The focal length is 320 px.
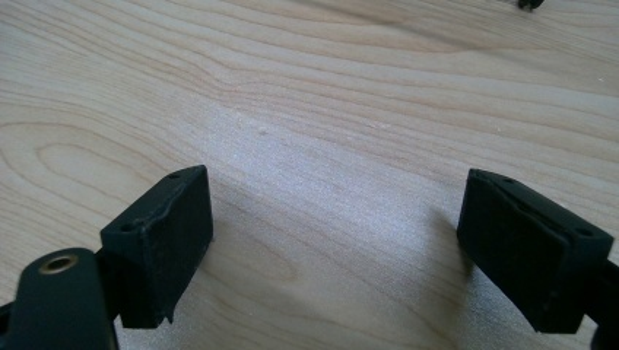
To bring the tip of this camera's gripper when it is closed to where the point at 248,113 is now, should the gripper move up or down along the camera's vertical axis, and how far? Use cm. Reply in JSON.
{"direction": "up", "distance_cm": 3.1}

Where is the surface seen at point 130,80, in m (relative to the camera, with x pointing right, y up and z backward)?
(-0.074, 0.039, -0.131)

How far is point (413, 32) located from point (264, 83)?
7.3cm

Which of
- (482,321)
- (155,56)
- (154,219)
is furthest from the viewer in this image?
(155,56)

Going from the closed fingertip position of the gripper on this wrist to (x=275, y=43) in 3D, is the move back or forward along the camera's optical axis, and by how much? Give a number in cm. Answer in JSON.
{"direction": "forward", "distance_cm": 2.9}

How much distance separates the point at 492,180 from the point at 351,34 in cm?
9.6

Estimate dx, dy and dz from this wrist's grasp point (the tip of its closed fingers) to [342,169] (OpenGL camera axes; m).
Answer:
(0.003, 0.008, 0.000)

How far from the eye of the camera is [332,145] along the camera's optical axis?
0.117m

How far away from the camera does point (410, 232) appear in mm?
102

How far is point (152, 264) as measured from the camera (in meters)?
0.061

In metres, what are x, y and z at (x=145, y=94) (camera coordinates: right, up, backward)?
(-0.066, 0.033, -0.128)

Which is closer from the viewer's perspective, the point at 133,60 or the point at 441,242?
the point at 441,242

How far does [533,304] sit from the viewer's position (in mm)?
62

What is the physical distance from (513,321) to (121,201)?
0.415ft

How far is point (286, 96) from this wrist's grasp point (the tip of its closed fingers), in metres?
0.044

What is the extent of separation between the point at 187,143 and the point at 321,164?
0.050 meters

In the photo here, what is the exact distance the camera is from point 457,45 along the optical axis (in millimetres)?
141

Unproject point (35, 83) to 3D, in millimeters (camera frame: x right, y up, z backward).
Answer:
(-112, 37, -130)

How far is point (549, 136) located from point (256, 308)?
12.2cm

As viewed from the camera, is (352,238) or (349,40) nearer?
(352,238)

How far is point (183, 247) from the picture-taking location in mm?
74

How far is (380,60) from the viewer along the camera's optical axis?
136 millimetres

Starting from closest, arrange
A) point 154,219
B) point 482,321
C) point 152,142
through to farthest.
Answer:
point 154,219 → point 482,321 → point 152,142

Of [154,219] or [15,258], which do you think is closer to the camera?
[154,219]

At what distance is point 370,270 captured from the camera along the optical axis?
9.6cm

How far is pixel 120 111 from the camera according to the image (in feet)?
0.405

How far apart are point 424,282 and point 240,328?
2.17 inches
